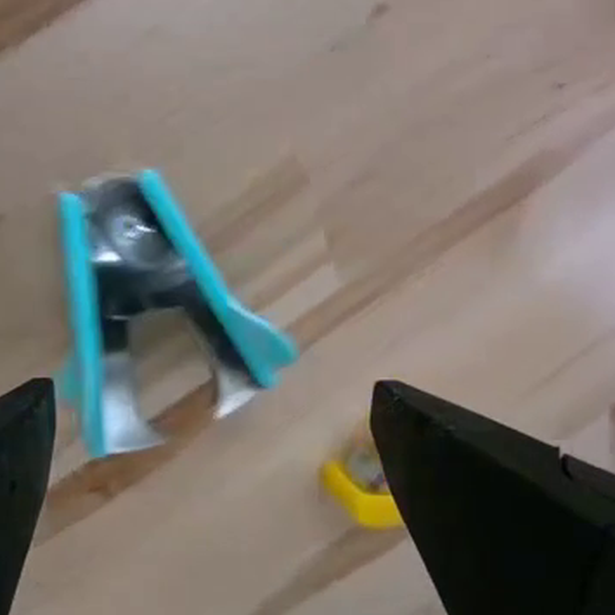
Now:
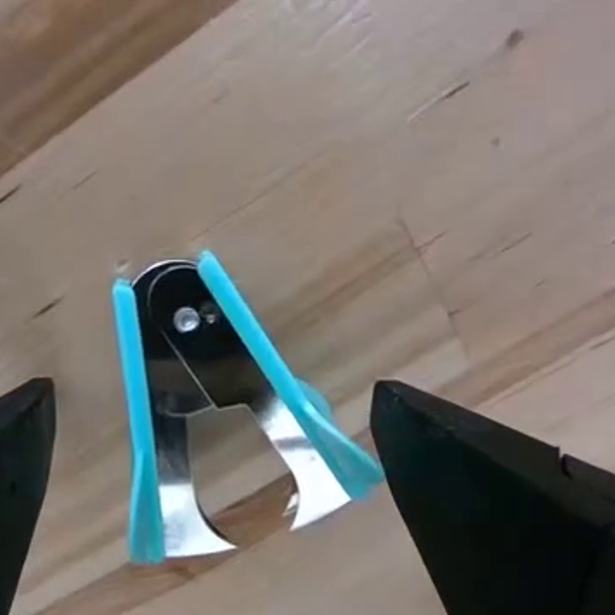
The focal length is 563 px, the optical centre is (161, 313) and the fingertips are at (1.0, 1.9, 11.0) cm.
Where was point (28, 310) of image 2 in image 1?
out of view
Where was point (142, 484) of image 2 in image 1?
[90, 386]
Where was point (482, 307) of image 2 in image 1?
[351, 233]
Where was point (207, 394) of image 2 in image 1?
[145, 298]
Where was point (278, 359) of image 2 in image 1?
[209, 267]
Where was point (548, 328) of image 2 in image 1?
[397, 253]
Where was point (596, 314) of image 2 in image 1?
[435, 239]
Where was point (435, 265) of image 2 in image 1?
[320, 194]
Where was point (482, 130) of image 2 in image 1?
[357, 81]
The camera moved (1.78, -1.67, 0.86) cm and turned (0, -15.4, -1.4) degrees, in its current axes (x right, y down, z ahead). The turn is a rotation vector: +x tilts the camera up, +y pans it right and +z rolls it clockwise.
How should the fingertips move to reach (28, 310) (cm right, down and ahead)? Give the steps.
Match in image 1: out of view, so can't triangulate
Depth by eye ≈ 10.3 cm
Right of the camera = (x - centre x) · depth / focal length = (28 - 161) · 10.3 / 563 = -2.4 cm
Down from the camera = (y - centre y) · depth / focal length = (310 - 313) · 10.3 / 563 = -0.1 cm
Offset = (right, down, depth) - fingertips = (-2.4, -0.1, 10.3) - (1.0, 1.9, 11.0) = (-3.4, -2.0, -0.7) cm
Between the fingers? no
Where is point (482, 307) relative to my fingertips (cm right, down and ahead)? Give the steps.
Match in image 1: (351, 233)
Lens distortion: small
With the camera's turn undone = (351, 233) rotated by (0, 15.4, 1.4) degrees = (544, 229)
Parallax in y = 229 - 307 = -78 px
Pixels from centre = 229 - 313 = -84 px
Depth = (focal length · move down - pixels from centre · move ahead) / parallax = (563 · (-1.67) - (-84) · 0.86) / (-78) = (-940.21 - (-72.24)) / (-78) = -867.97 / (-78) = 11.1 cm
Right of the camera = (x - centre x) · depth / focal length = (482 - 161) · 11.1 / 563 = 6.3 cm
Down from the camera = (y - centre y) · depth / focal length = (307 - 313) · 11.1 / 563 = -0.1 cm
Offset = (right, down, depth) - fingertips = (6.3, -0.1, 11.1) - (1.0, 1.9, 11.0) = (5.3, -2.0, 0.1) cm
Between the fingers? no
